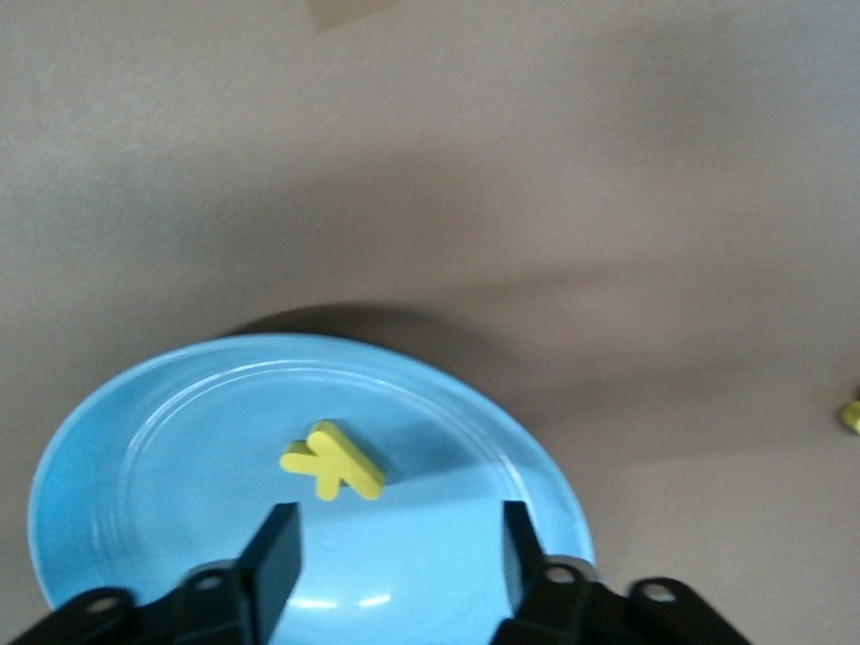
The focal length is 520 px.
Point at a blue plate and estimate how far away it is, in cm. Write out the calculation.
Pixel: (159, 477)
Edges: (34, 489), (570, 489)
Size in pixels = 570 - 34 = 536 px
Actual size ≈ 17.5 cm
Distance = focal length · actual size / size in pixels = 520 · 17.5 / 536 = 17.0 cm
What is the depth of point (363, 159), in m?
0.15
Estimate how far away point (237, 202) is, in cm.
15.6
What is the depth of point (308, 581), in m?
0.21
